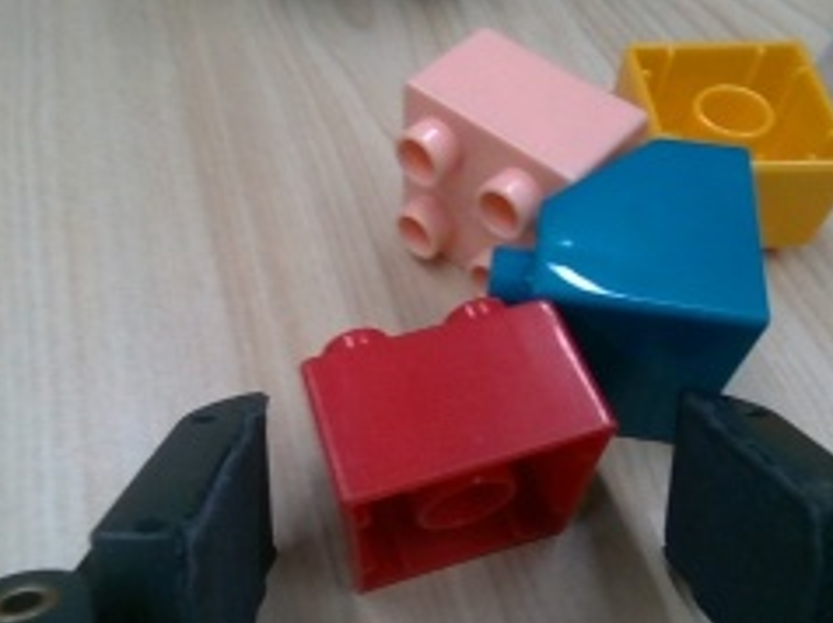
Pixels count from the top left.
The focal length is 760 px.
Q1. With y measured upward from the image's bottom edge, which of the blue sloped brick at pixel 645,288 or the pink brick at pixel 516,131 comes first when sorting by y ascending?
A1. The blue sloped brick

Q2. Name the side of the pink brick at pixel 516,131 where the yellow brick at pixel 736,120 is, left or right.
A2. Right

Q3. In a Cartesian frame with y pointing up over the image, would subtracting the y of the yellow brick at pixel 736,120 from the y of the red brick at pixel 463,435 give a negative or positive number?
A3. Negative

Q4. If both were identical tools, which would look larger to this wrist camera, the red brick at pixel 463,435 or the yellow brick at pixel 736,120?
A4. The red brick

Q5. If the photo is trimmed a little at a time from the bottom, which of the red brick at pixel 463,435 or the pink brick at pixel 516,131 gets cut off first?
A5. The red brick

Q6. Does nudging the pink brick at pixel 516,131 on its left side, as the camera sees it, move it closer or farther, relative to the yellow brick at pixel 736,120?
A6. Closer

